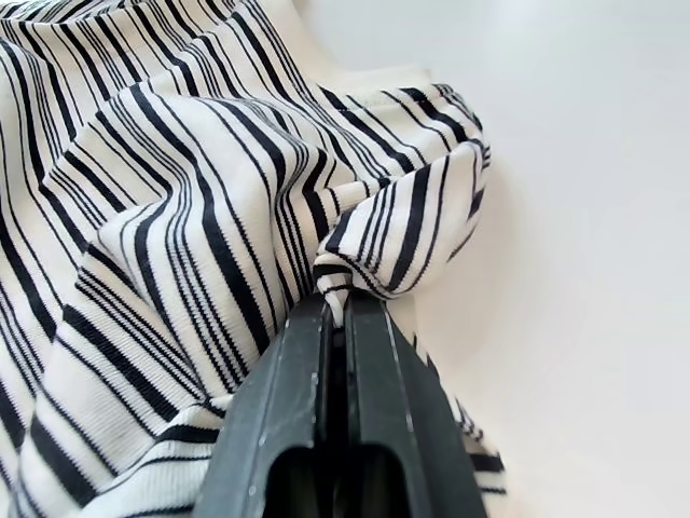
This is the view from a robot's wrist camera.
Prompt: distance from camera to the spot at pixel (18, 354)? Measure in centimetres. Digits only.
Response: 9.7

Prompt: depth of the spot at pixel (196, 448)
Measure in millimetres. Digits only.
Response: 67

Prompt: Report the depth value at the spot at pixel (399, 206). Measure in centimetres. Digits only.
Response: 9.1

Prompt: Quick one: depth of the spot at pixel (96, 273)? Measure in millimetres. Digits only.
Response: 93

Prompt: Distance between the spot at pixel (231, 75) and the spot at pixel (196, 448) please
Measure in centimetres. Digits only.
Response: 15.5

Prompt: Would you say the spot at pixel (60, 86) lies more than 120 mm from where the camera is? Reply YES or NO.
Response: YES

